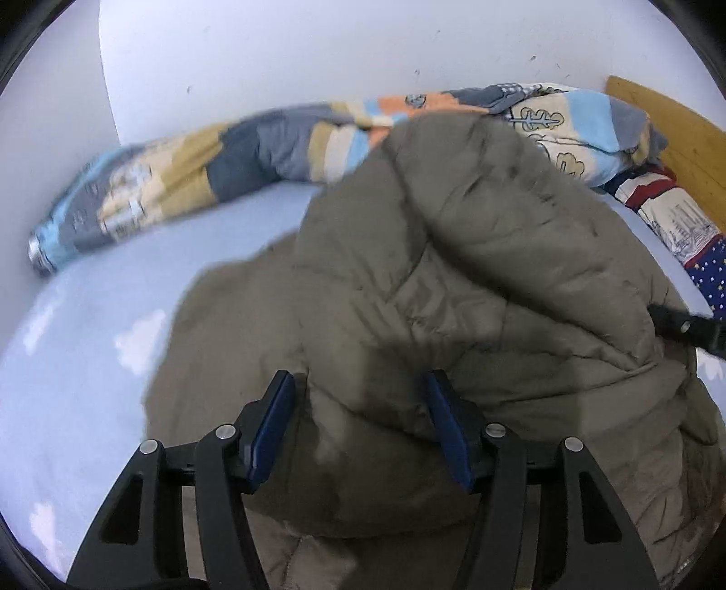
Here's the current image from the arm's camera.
[request] am i right that the spot at pixel (459, 303) is further from camera than the spot at pixel (291, 167)
Write 1 for yes and 0 for no.
[reply] 0
[request] whether the large olive-brown quilted puffer jacket @ (454, 282) is farther from the viewer than the spot at pixel (307, 152)
Write 1 for yes and 0 for no.
[reply] 0
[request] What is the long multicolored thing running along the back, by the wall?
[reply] It is a padded fabric roll or bumper with a patchwork of blue, grey, yellow and orange.
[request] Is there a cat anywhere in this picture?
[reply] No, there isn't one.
[request] What is the distance between the large olive-brown quilted puffer jacket @ (454, 282) and the spot at pixel (459, 303), measured point to point? I need it in cm. Just the number.
[reply] 1.2
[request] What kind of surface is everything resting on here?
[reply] It looks like a bed covered with a light blue sheet that has pale shapes on it.
